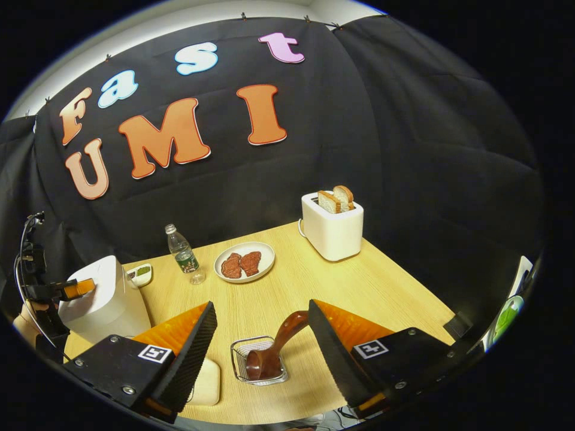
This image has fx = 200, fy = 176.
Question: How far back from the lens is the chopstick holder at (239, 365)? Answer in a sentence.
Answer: From the lens, the chopstick holder at (239, 365) is about 245 millimeters away.

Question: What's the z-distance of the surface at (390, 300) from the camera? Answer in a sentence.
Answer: In this image, the depth of the surface at (390, 300) is roughly 362 millimeters.

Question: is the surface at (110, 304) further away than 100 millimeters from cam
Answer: Yes.

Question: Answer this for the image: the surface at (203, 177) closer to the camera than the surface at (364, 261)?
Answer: No.

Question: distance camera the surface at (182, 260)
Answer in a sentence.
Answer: The depth of the surface at (182, 260) is 469 millimeters.

